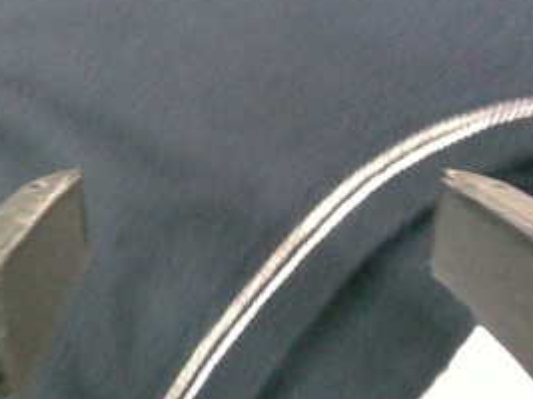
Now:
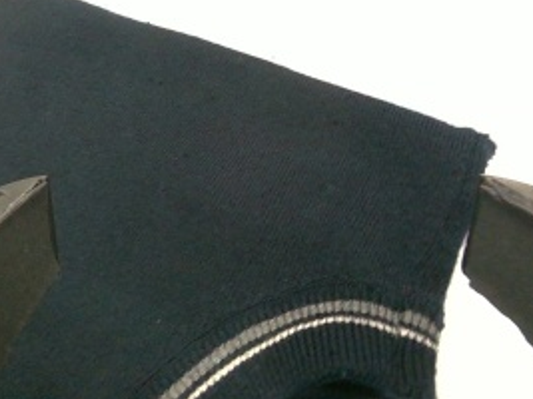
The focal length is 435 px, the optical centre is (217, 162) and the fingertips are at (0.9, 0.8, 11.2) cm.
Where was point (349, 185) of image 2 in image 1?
out of view
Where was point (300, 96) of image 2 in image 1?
out of view
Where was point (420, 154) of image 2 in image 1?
out of view
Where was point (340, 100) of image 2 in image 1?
out of view
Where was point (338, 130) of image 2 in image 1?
out of view
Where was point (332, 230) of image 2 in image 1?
[516, 55]
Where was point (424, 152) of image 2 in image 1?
out of view
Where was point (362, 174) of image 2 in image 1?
out of view
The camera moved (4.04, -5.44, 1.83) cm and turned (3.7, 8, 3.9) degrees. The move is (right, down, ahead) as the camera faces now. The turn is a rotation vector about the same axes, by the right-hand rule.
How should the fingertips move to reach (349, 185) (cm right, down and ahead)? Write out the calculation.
In image 1: out of view, so can't triangulate
Depth: about 16.4 cm
Right of the camera = (x - centre x) * depth / focal length = (349 - 217) * 16.4 / 435 = 5.0 cm
Down from the camera = (y - centre y) * depth / focal length = (185 - 162) * 16.4 / 435 = 0.9 cm
From the fingertips = (right, down, depth) - fingertips = (5.0, 0.9, 16.4) - (0.9, 0.8, 11.2) = (4.1, 0.1, 5.2) cm
Between the fingers? no
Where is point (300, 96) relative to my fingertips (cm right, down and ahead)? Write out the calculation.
In image 1: out of view, so can't triangulate
Depth: about 18.5 cm
Right of the camera = (x - centre x) * depth / focal length = (300 - 217) * 18.5 / 435 = 3.5 cm
Down from the camera = (y - centre y) * depth / focal length = (96 - 162) * 18.5 / 435 = -2.8 cm
From the fingertips = (right, down, depth) - fingertips = (3.5, -2.8, 18.5) - (0.9, 0.8, 11.2) = (2.6, -3.6, 7.3) cm
Between the fingers? no
